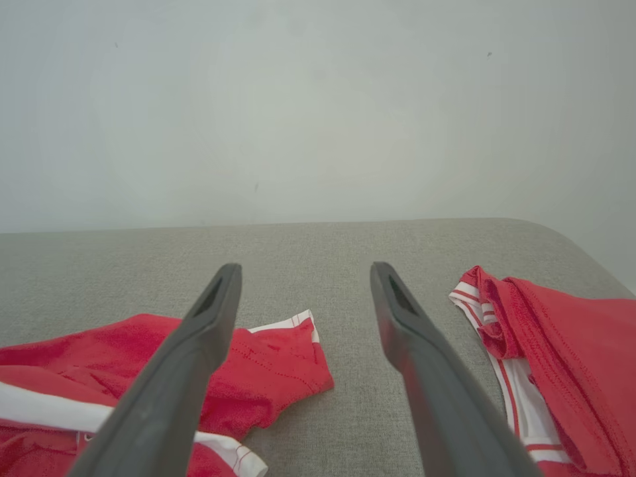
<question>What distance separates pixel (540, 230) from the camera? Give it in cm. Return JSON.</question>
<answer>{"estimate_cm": 44.6}</answer>
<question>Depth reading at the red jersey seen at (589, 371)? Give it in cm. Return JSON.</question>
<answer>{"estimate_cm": 19.4}</answer>
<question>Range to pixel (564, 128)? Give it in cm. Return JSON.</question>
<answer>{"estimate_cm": 50.8}</answer>
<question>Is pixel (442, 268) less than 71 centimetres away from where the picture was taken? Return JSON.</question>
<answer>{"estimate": true}</answer>
